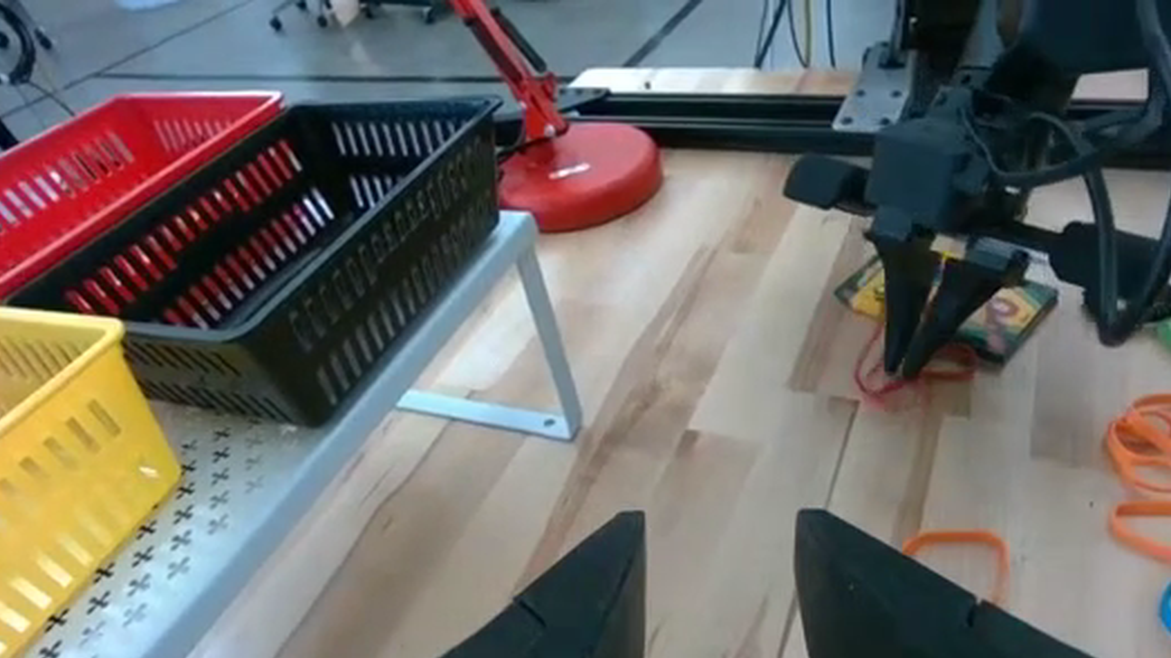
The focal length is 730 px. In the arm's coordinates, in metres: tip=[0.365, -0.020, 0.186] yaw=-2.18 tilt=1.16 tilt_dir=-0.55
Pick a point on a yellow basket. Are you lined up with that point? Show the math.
Yellow basket: pixel (57, 466)
Going straight down, the gripper lands: below the picture
Error right in the picture ≈ -0.178 m
Error up in the picture ≈ 0.063 m
Picture right, in the arm's axes = (cos(yaw), sin(yaw)) = (cos(-2.18), sin(-2.18)) = (-0.572, -0.820)
Picture up, in the arm's axes = (-sin(yaw), cos(yaw)) = (0.820, -0.572)
Move = error right * picture right + error up * picture up = -0.178 * (-0.572, -0.820) + 0.063 * (0.820, -0.572) = (0.153, 0.110) m
Target = tip + move = (0.365, -0.020) + (0.153, 0.110) = (0.518, 0.090) m
Distance to move = sqrt(0.153^2 + 0.110^2) = 0.188 m
Lined up (within 0.02 m)? 0.188 >= 0.02, so no
